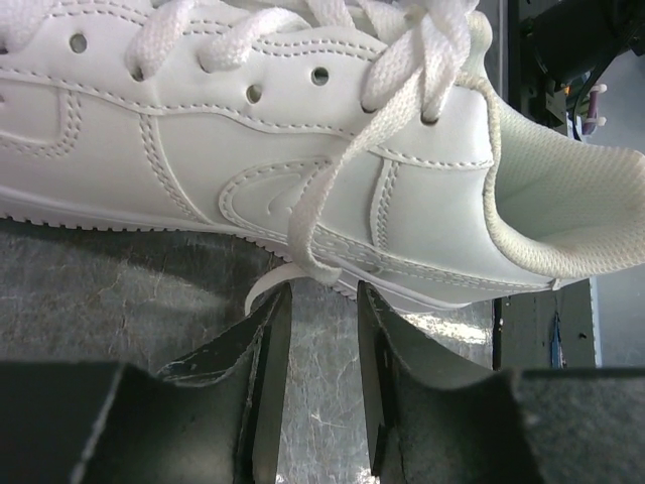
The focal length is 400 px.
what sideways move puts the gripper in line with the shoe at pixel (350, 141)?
0.7 cm right
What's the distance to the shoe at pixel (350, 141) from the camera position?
9.2 cm
